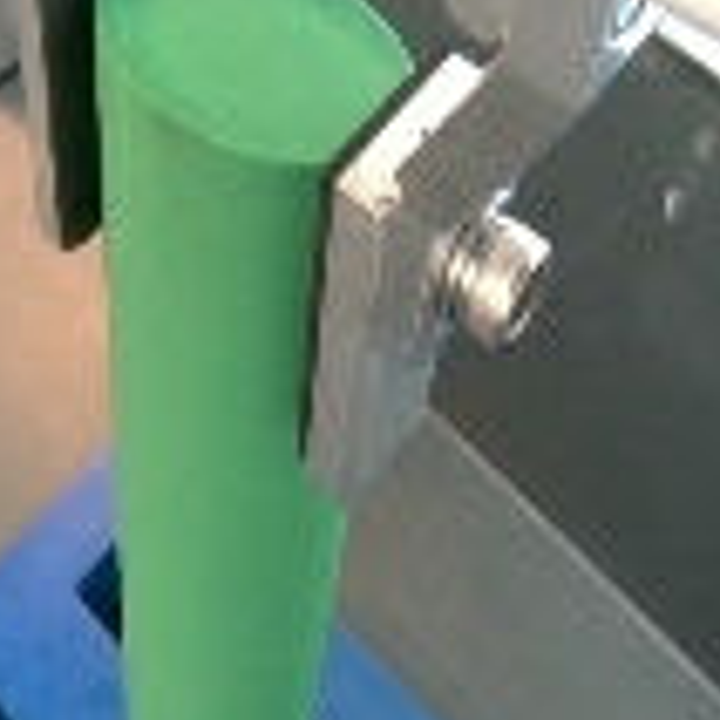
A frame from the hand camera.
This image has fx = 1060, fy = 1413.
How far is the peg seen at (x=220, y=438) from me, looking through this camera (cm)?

Approximately 14.2 centimetres.

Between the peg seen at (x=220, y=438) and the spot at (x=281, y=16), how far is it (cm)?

I get 4.1 centimetres.

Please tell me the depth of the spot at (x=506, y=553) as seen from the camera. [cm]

Estimated at 46.2 centimetres.

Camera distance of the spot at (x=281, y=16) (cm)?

13.5 centimetres, roughly.

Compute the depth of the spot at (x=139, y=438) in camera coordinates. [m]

0.149 metres, roughly.

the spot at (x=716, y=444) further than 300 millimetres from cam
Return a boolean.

true

